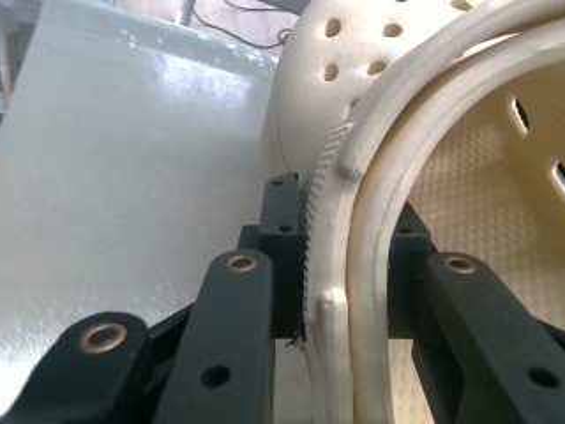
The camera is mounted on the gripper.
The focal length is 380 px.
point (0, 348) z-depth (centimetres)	12
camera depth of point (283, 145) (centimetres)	14
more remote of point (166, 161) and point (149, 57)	point (149, 57)
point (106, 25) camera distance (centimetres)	23
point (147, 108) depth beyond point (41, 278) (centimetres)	7
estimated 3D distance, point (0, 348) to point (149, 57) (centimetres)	17
